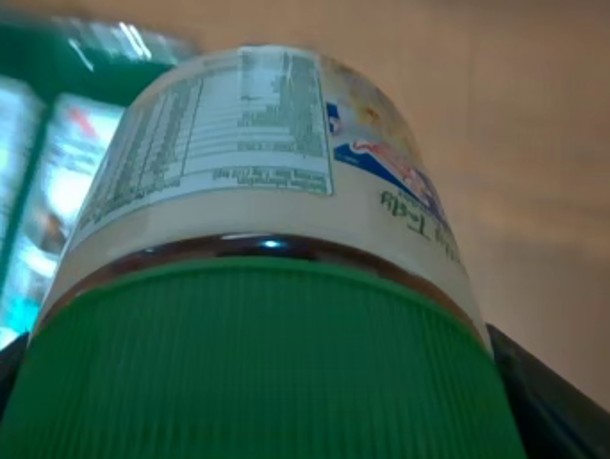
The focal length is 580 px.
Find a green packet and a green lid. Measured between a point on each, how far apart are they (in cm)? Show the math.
Green packet: at (63, 70), depth ≈ 34.0 cm
Green lid: at (241, 374), depth ≈ 5.6 cm
Difference in the image plane ≈ 13.2 cm
Depth difference = 34.0 - 5.6 = 28.4 cm
Straight-line distance = √(difference in the image plane² + depth difference²) = √(13.2² + 28.4²) = 31.3 cm
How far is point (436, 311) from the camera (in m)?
0.068
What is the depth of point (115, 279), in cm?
6.9
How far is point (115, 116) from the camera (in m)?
0.328
